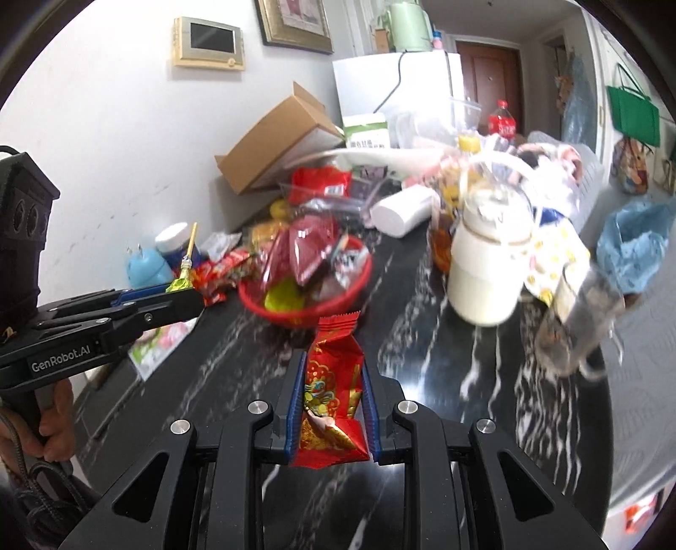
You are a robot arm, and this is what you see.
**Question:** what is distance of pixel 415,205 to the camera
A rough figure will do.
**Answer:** about 45 centimeters

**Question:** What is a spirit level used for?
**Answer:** A spirit level is used to check whether a surface is perfectly horizontal or vertical.

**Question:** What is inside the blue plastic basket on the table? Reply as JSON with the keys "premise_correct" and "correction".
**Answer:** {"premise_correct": false, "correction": "The basket on the table is red, not blue; it holds an assortment of wrapped items."}

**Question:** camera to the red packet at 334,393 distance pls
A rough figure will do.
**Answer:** about 10 centimeters

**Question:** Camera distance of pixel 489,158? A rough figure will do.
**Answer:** about 19 centimeters

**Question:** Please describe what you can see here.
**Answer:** A gripper holds a small shiny wrapped packet over a cluttered dark marble-patterned table with a basket of wrapped items, a lidded white jar, a glass mug and an open cardboard box against a white wall.

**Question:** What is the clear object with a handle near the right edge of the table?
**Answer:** It is a glass mug.

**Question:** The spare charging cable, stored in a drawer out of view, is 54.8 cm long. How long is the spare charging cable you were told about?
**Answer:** The spare charging cable is 54.8 cm long.

